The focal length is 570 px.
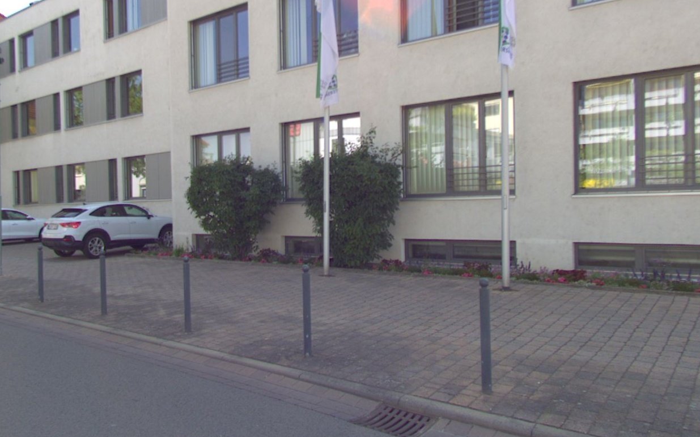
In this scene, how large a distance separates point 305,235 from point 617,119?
6.89m

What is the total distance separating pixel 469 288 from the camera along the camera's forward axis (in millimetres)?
9178

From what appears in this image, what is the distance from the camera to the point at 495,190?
1159 cm

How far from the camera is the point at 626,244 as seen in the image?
10341 millimetres

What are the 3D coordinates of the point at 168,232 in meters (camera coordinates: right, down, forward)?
(-5.77, 0.43, 17.40)

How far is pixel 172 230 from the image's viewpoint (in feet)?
57.6

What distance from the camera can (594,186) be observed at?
35.6 ft

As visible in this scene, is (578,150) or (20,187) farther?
(20,187)

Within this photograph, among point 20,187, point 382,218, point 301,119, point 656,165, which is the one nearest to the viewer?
point 656,165

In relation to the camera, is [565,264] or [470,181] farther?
[470,181]

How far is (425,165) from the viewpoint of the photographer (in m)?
12.6

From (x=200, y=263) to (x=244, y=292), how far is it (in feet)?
15.0

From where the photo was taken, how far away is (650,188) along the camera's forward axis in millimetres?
10219

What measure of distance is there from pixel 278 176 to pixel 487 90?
5.17 metres

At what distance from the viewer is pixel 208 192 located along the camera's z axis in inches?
501

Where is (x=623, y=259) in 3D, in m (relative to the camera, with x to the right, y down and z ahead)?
(4.83, 0.71, 10.91)

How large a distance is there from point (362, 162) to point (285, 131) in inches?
152

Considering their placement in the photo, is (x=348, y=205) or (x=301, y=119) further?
(x=301, y=119)

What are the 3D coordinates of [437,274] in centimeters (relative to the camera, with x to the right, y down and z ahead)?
(151, 98, 1040)

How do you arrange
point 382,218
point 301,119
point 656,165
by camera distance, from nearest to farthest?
point 656,165
point 382,218
point 301,119

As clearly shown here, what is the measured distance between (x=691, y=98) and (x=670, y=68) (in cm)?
59

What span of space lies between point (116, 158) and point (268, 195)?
39.7 feet

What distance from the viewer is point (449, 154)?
11986 mm
